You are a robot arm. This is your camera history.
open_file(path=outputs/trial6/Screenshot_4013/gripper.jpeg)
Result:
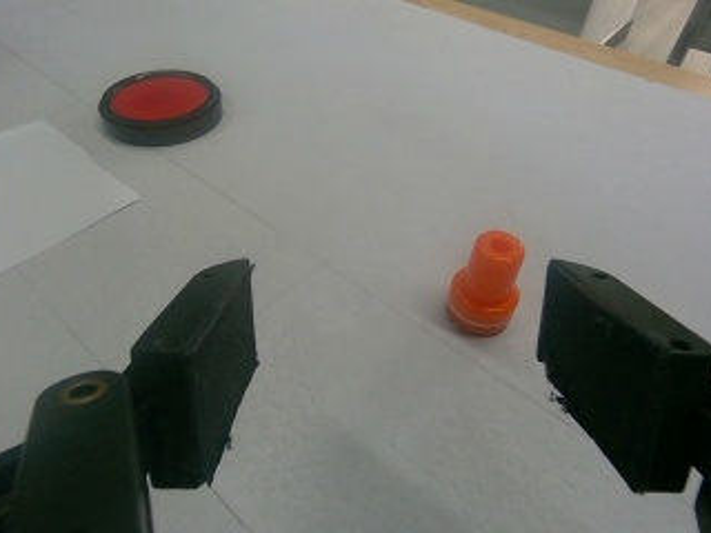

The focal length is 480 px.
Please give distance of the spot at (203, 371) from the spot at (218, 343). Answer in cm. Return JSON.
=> {"estimate_cm": 0.7}
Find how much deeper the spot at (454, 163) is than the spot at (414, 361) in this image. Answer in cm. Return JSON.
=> {"estimate_cm": 8.8}
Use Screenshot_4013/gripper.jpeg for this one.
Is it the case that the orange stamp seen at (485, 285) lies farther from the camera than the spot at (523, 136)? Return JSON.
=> {"estimate": false}
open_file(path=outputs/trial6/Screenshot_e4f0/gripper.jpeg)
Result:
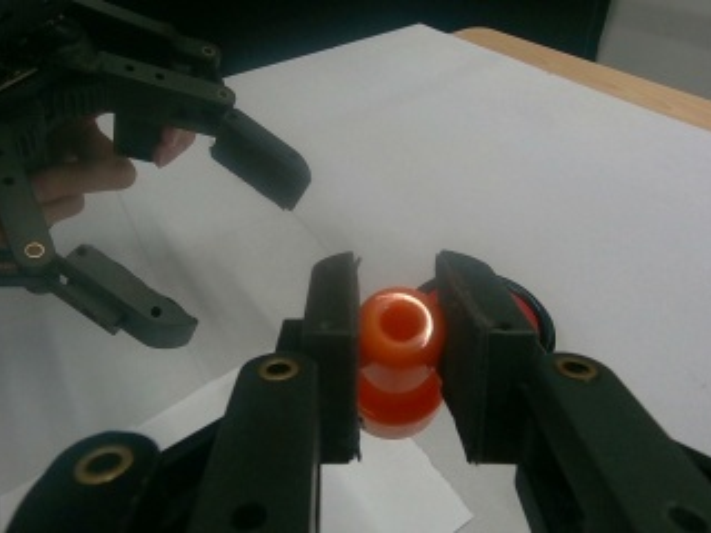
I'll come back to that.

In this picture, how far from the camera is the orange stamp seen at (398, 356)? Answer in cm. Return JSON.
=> {"estimate_cm": 8.8}
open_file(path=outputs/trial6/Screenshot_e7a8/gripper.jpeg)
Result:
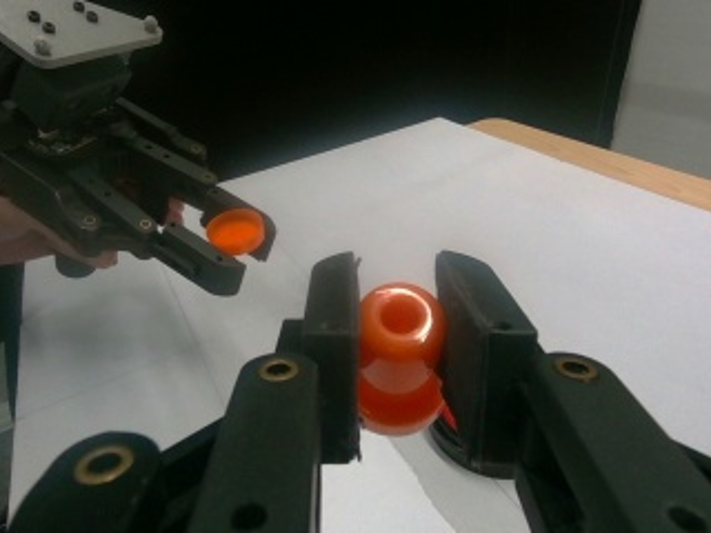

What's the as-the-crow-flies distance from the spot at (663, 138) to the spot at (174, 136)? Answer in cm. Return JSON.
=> {"estimate_cm": 171.6}
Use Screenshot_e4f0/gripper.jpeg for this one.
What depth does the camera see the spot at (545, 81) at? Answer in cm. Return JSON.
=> {"estimate_cm": 43.5}
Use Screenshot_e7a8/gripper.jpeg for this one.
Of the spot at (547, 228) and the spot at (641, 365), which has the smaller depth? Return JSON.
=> {"estimate": "spot at (641, 365)"}
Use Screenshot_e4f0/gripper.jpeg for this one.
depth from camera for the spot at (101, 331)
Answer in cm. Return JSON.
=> {"estimate_cm": 24.8}
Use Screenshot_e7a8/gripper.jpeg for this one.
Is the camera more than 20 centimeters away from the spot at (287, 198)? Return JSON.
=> {"estimate": true}
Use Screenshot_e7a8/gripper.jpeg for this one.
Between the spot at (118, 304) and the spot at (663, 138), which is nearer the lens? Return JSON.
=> {"estimate": "spot at (118, 304)"}
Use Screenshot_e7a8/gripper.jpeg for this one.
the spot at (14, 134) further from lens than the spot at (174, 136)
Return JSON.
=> {"estimate": false}
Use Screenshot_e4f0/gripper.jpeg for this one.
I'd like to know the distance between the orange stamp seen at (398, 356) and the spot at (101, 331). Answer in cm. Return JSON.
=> {"estimate_cm": 21.3}
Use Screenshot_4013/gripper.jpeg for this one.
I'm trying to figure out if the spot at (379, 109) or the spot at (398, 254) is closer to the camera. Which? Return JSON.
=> {"estimate": "spot at (398, 254)"}
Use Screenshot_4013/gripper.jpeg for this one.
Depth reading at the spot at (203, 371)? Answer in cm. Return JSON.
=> {"estimate_cm": 7.2}
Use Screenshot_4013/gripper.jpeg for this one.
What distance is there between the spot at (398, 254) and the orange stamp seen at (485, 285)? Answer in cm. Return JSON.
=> {"estimate_cm": 5.3}
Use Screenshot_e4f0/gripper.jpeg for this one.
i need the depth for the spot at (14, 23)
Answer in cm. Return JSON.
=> {"estimate_cm": 13.3}
